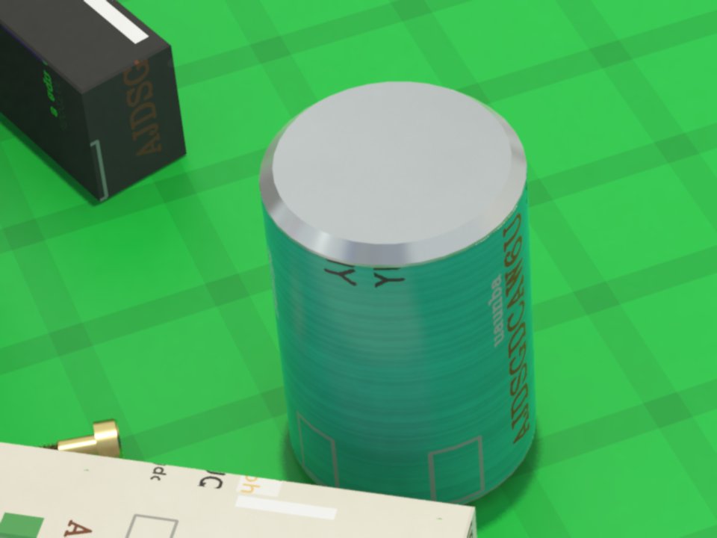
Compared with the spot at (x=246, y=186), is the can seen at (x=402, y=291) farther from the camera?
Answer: no
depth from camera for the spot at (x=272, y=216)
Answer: 0.825 meters
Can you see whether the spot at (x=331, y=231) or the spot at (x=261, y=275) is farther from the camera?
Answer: the spot at (x=261, y=275)
